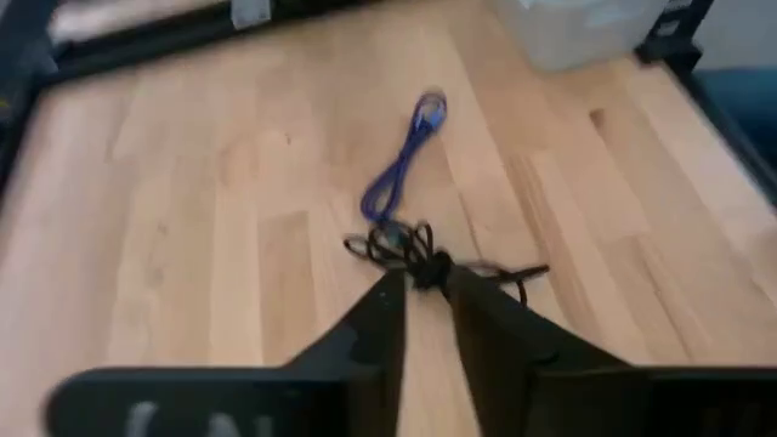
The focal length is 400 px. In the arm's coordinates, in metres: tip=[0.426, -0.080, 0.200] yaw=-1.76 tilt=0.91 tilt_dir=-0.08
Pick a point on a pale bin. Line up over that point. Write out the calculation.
Pale bin: pixel (583, 29)
Going straight down, the gripper lands at: (446, 396)
Gap right in the picture ≈ 0.147 m
Gap up in the picture ≈ 0.299 m
Picture right, in the arm's axes = (cos(yaw), sin(yaw)) = (cos(-1.76), sin(-1.76)) = (-0.188, -0.982)
Picture up, in the arm's axes = (-sin(yaw), cos(yaw)) = (0.982, -0.188)
Move = gap right × picture right + gap up × picture up = 0.147 × (-0.188, -0.982) + 0.299 × (0.982, -0.188) = (0.266, -0.201) m
Target = tip + move = (0.426, -0.080) + (0.266, -0.201) = (0.692, -0.281) m
Distance to move = √(0.266² + (-0.201)²) = 0.333 m
Lined up already (within 0.02 m)? 0.333 ≥ 0.02, so no
